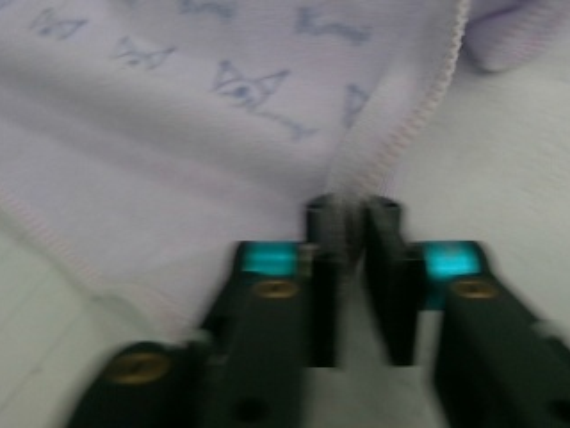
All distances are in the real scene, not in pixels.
straight-line distance the spot at pixel [513, 175] to the spot at pixel [34, 52]:
192mm
depth difference (the spot at pixel [141, 143] farther than the spot at pixel [414, 279]):
62mm
the spot at pixel [513, 175] camera distance:
116mm
sensor-to-spot at pixel [34, 52] distance:
168mm
